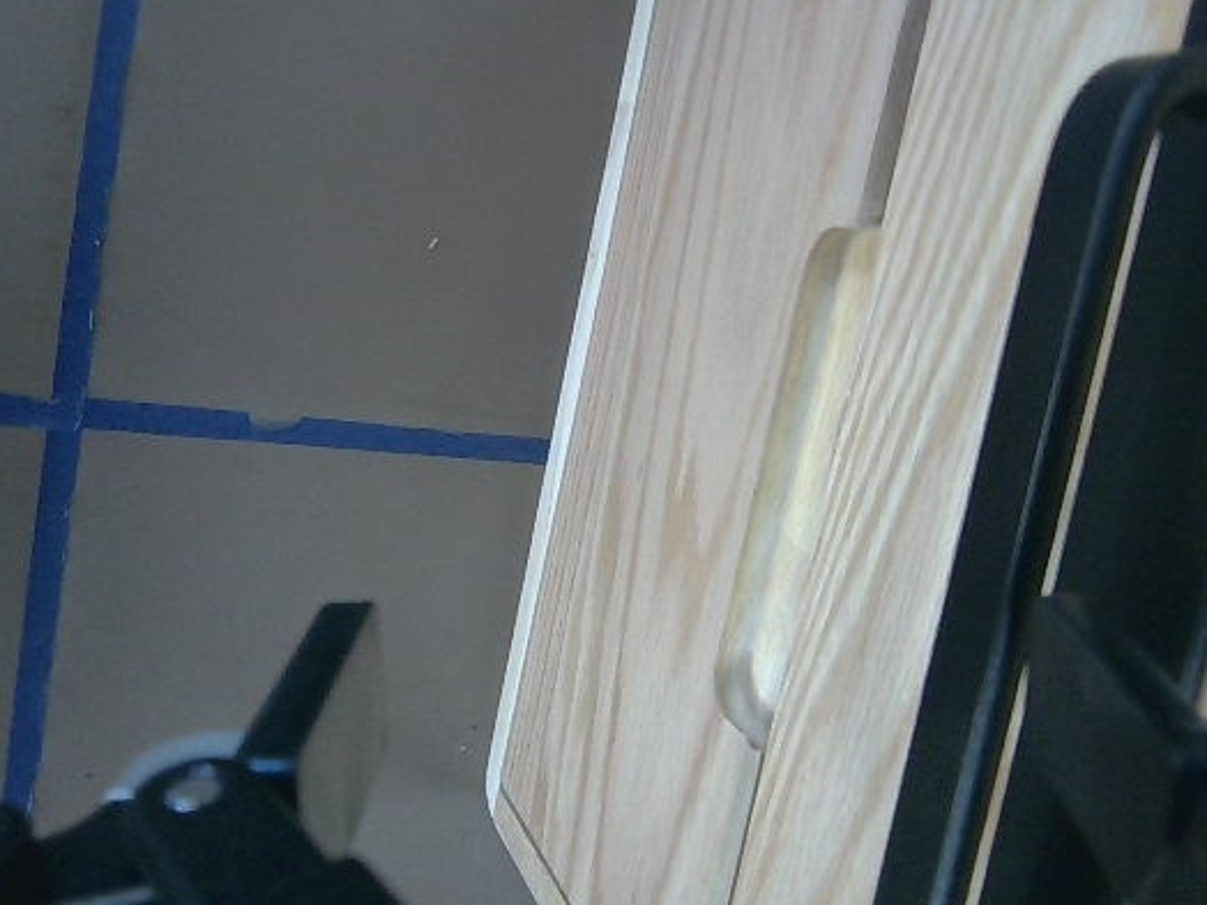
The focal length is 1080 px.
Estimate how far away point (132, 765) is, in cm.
36.0
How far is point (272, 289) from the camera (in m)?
0.354
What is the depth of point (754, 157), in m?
0.303
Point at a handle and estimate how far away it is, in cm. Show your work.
Pixel: (786, 512)
Opposite edges: (739, 727), (850, 230)
Size in pixels = √((850 − 739)² + (727 − 230)²) = 509 px
Real size ≈ 12.5 cm
Distance = focal length × real size ÷ size in pixels = 1080 × 12.5 ÷ 509 = 26.5 cm
